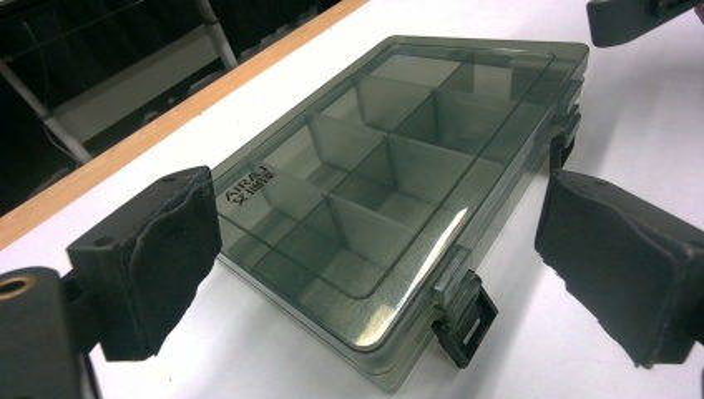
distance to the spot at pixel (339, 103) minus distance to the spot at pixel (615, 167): 0.05 m.
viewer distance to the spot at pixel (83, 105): 1.34 m.
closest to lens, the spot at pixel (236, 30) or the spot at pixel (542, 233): The spot at pixel (542, 233).
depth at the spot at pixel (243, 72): 0.46 m.
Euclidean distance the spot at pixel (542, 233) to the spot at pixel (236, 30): 2.29 m.
